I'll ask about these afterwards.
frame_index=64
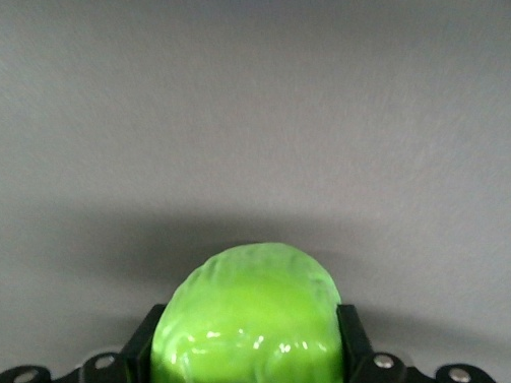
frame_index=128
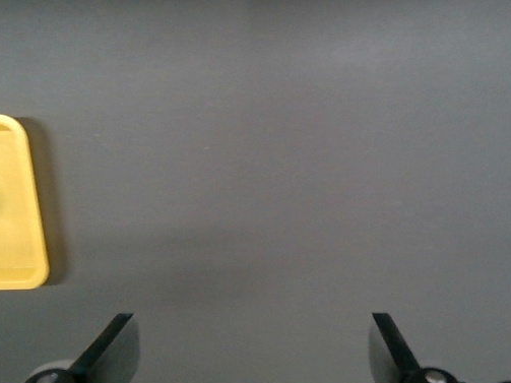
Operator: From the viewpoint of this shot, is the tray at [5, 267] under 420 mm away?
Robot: nope
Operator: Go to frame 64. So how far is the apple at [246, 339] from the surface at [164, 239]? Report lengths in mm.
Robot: roughly 89 mm
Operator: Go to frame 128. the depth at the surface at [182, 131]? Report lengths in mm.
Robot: roughly 569 mm
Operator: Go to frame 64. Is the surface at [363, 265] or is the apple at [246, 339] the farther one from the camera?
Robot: the surface at [363, 265]
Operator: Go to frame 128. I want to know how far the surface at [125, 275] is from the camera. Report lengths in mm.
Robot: roughly 620 mm
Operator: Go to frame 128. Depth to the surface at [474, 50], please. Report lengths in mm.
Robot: roughly 518 mm
